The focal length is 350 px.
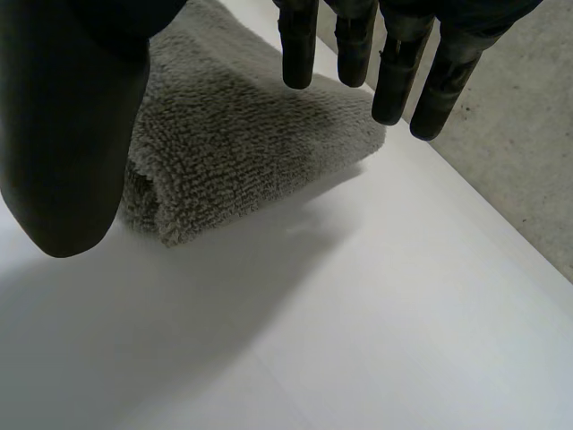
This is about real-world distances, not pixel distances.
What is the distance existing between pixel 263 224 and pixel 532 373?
238mm

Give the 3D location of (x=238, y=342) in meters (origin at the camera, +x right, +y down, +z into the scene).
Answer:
(-0.018, 0.052, 0.140)

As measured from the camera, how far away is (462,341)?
9.21 inches

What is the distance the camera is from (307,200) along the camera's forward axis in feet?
0.790

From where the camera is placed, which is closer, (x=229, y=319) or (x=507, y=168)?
(x=229, y=319)

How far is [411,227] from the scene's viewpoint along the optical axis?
307mm

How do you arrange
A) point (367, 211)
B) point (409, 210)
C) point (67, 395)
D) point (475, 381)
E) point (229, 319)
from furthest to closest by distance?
point (409, 210), point (367, 211), point (475, 381), point (229, 319), point (67, 395)

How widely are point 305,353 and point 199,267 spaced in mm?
60

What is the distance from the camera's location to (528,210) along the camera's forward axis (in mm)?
544

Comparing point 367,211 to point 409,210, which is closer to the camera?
point 367,211

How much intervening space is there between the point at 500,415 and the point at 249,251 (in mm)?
180

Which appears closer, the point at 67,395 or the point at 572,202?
the point at 67,395

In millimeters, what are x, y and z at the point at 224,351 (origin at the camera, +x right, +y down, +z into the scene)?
(-22, 53, 134)

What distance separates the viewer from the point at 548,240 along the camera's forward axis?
0.540 meters

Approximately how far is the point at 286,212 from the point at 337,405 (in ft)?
0.357

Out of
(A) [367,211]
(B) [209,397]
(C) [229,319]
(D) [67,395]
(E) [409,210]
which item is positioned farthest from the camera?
(E) [409,210]

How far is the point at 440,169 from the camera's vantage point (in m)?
0.515

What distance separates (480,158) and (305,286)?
0.499m

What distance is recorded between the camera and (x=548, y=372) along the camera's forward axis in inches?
11.06

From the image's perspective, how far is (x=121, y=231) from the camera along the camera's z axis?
0.144 metres

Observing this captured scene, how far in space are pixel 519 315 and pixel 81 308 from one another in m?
0.356

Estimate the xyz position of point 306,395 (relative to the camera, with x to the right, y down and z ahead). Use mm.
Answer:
(9, 74, 141)

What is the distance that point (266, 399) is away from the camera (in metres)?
0.130
